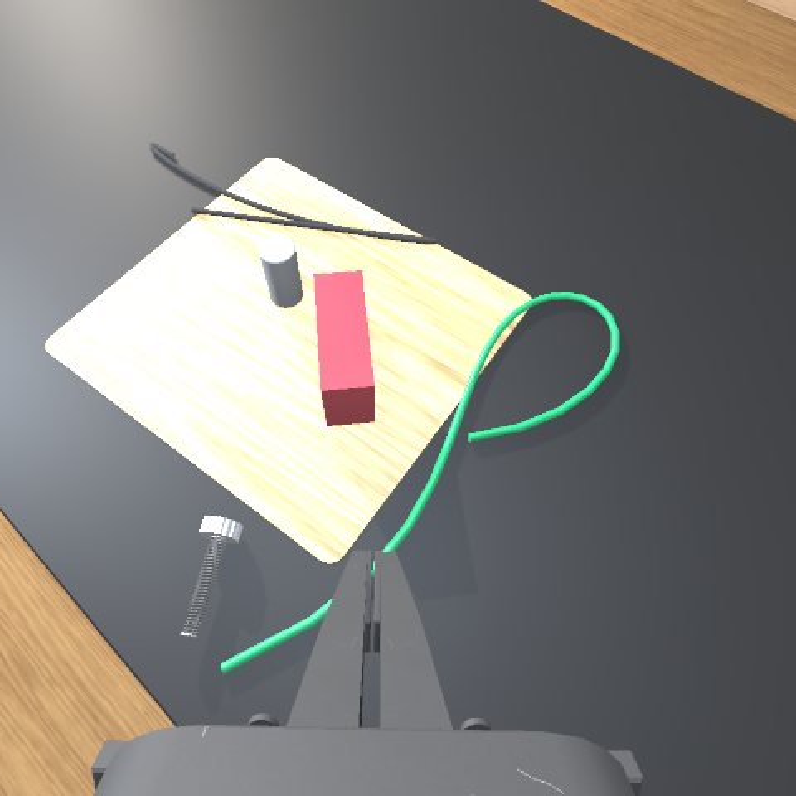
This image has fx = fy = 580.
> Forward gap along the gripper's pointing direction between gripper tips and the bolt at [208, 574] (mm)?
approx. 201 millimetres
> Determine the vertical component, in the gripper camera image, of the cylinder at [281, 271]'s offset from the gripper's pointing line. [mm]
up by 49 millimetres
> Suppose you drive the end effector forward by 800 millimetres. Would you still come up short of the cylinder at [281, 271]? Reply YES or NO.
NO
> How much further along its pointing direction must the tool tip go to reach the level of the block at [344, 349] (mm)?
approx. 286 millimetres
